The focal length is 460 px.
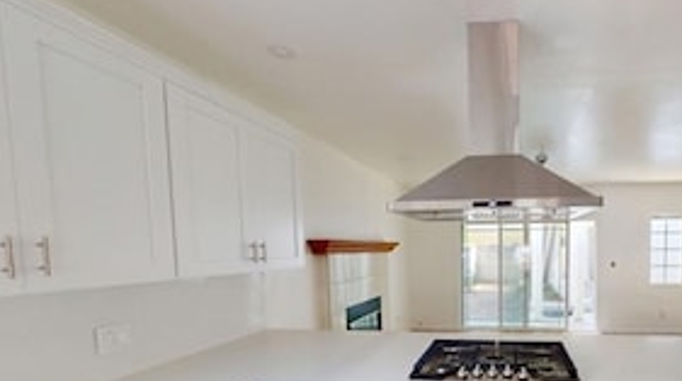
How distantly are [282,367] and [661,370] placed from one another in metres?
1.73

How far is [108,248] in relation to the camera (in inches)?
72.8

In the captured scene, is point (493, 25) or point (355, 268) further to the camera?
point (355, 268)

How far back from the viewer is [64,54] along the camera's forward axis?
1.83m

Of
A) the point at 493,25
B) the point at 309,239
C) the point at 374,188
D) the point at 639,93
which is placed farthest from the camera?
the point at 374,188

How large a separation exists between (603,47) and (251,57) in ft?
5.31

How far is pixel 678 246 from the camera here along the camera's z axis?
567 cm

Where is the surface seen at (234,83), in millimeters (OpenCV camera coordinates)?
(-460, -525, 2911)

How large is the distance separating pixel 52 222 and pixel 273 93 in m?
1.56

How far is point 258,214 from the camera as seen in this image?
2.63 m

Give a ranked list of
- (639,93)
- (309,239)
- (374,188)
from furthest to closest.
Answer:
(374,188), (309,239), (639,93)

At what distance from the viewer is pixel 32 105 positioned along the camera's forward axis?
1711mm

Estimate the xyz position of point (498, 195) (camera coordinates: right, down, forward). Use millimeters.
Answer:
(655, 23, 1769)

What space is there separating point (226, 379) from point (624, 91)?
257 centimetres

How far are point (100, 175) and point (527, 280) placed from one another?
19.4 feet

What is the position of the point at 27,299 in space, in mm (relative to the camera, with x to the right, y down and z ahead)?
(-1008, 425, 1998)

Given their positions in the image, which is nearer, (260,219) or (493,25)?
(493,25)

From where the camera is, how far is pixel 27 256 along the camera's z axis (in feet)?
5.29

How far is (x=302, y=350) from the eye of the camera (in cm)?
257

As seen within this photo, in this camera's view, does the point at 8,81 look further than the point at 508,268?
No

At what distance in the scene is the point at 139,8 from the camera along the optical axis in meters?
2.13

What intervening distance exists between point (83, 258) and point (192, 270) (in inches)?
19.5

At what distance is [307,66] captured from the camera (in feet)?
8.34
